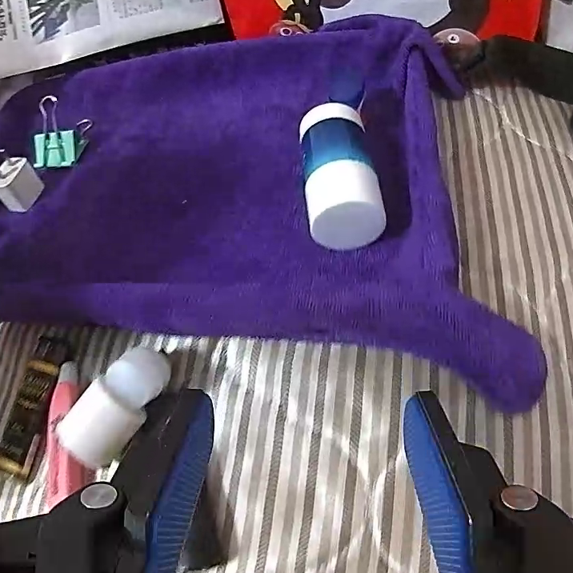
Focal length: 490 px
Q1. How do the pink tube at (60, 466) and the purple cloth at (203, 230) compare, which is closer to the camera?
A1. the pink tube

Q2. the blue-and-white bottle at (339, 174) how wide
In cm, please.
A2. 3.4 cm

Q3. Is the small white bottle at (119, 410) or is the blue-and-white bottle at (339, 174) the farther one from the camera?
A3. the blue-and-white bottle

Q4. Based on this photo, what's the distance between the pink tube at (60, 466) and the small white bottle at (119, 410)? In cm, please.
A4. 4.7 cm

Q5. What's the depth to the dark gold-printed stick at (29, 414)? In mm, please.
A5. 212 mm

